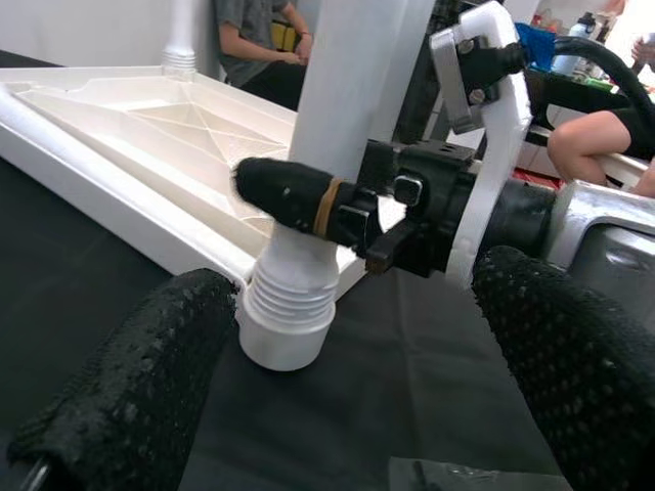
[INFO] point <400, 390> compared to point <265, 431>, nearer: point <265, 431>
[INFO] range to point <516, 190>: 17.7 cm
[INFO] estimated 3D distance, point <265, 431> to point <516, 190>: 16.8 cm
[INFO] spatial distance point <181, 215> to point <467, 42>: 22.2 cm
